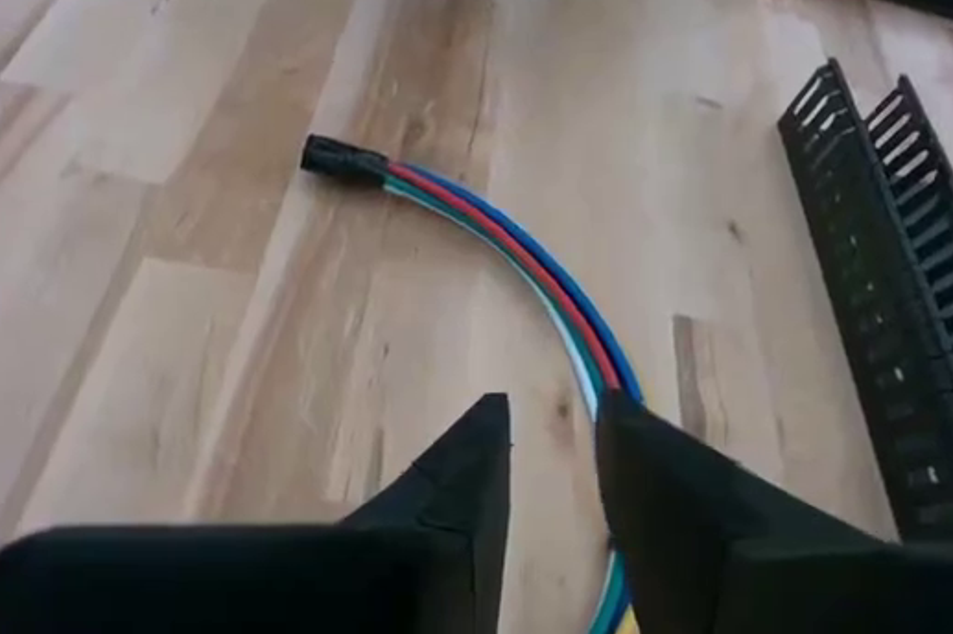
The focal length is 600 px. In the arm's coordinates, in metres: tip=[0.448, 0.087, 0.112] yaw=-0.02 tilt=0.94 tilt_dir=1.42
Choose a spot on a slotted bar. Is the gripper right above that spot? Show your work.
Slotted bar: at (917, 323)
Spot straight below the gripper: (465, 540)
Error right in the image ≈ 0.184 m
Error up in the image ≈ 0.087 m
Image right, in the arm's axes = (cos(yaw), sin(yaw)) = (cos(-0.02), sin(-0.02)) = (1.000, -0.020)
Image up, in the arm's axes = (-sin(yaw), cos(yaw)) = (0.020, 1.000)
Move = error right * image right + error up * image up = 0.184 * (1.000, -0.020) + 0.087 * (0.020, 1.000) = (0.186, 0.083) m
Goal = tip + move = (0.448, 0.087) + (0.186, 0.083) = (0.634, 0.170) m
Distance to move = sqrt(0.186^2 + 0.083^2) = 0.204 m
Lined up (within 0.02 m)? 0.204 >= 0.02, so no
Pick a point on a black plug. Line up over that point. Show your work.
Black plug: at (340, 153)
Spot straight below the gripper: (465, 540)
Error right in the image ≈ -0.065 m
Error up in the image ≈ 0.159 m
Image right, in the arm's axes = (cos(yaw), sin(yaw)) = (cos(-0.02), sin(-0.02)) = (1.000, -0.020)
Image up, in the arm's axes = (-sin(yaw), cos(yaw)) = (0.020, 1.000)
Move = error right * image right + error up * image up = -0.065 * (1.000, -0.020) + 0.159 * (0.020, 1.000) = (-0.062, 0.160) m
Goal = tip + move = (0.448, 0.087) + (-0.062, 0.160) = (0.386, 0.247) m
Distance to move = sqrt((-0.062)^2 + 0.160^2) = 0.172 m
Already lined up (within 0.02 m)? 0.172 >= 0.02, so no
